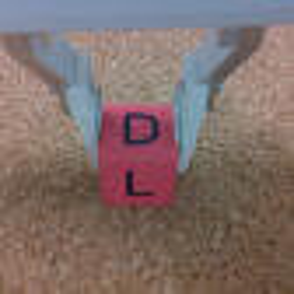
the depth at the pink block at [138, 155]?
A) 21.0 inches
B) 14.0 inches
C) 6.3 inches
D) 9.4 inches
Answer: C) 6.3 inches
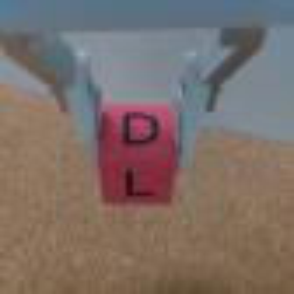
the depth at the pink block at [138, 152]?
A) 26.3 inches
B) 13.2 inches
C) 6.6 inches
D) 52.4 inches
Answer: C) 6.6 inches
